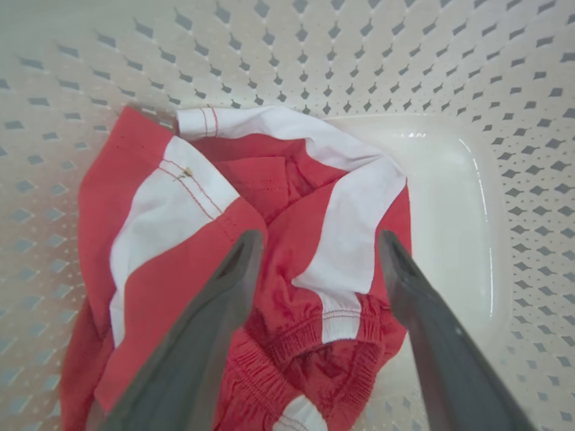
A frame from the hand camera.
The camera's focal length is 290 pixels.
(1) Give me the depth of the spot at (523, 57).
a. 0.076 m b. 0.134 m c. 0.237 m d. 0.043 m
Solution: b.
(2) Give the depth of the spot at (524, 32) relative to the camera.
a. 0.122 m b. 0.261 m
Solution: a.
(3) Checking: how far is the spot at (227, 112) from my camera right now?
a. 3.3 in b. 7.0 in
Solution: b.
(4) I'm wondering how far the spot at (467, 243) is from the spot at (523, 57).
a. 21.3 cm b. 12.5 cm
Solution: b.
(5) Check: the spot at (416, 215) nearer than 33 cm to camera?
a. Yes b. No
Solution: a.
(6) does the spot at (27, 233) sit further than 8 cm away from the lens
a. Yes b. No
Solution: a.
